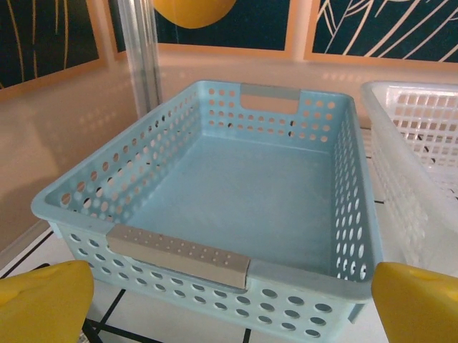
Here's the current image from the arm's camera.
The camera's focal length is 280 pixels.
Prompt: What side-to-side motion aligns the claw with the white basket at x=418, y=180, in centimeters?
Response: 11.1 cm right.

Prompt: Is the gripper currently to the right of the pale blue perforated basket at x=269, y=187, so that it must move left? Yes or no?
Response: No.

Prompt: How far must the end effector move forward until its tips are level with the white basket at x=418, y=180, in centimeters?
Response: 7.8 cm.

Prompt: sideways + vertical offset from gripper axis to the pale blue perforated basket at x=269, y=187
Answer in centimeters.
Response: 4.5 cm right; 8.5 cm down.

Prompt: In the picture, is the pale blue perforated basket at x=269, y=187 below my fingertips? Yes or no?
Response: No.

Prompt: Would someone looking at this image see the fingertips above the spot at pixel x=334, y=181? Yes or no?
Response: No.

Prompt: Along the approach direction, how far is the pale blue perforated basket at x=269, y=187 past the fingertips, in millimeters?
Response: 212 mm.

